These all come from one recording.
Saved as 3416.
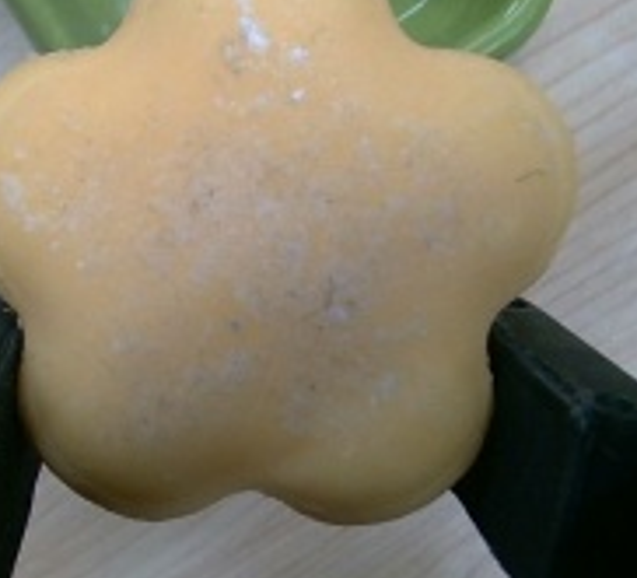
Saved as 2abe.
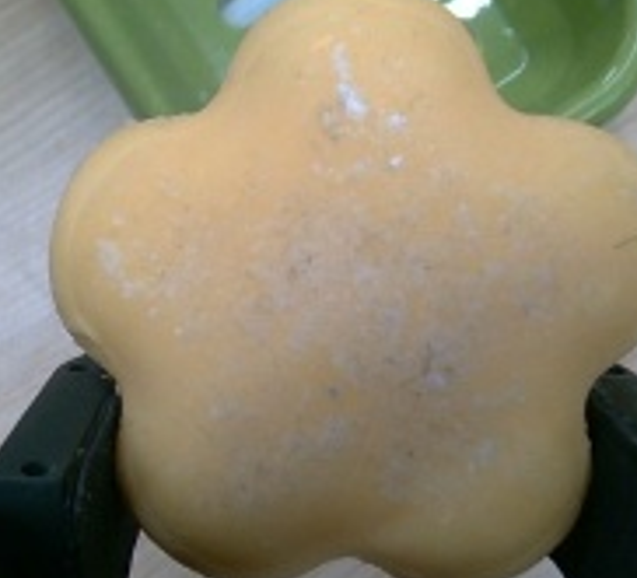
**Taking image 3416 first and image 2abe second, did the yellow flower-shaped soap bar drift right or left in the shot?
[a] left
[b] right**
b

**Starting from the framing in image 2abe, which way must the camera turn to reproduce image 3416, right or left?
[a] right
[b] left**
a

